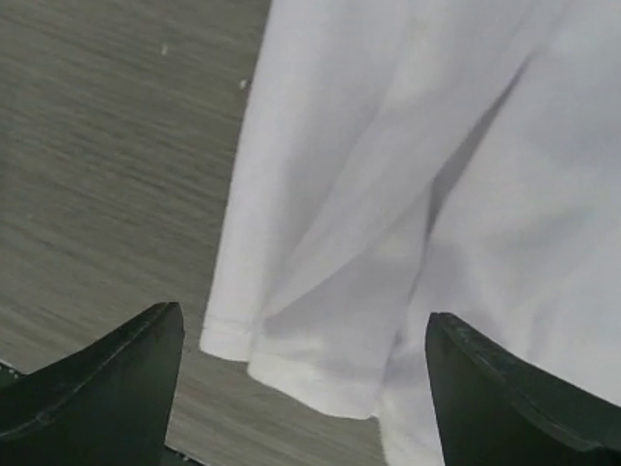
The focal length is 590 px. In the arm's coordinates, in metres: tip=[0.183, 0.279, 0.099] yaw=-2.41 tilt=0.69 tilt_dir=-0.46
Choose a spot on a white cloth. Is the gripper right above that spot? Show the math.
White cloth: pixel (602, 220)
Where the gripper would land: (368, 249)
Error right in the picture ≈ 0.081 m
Error up in the picture ≈ 0.016 m
Picture right, in the arm's axes = (cos(yaw), sin(yaw)) = (cos(-2.41), sin(-2.41)) = (-0.744, -0.668)
Picture up, in the arm's axes = (-sin(yaw), cos(yaw)) = (0.668, -0.744)
Move = error right * picture right + error up * picture up = 0.081 * (-0.744, -0.668) + 0.016 * (0.668, -0.744) = (-0.050, -0.066) m
Target = tip + move = (0.183, 0.279) + (-0.050, -0.066) = (0.133, 0.213) m
Length of the move = sqrt((-0.050)^2 + (-0.066)^2) = 0.083 m
Lined up (within 0.02 m)? 0.083 >= 0.02, so no
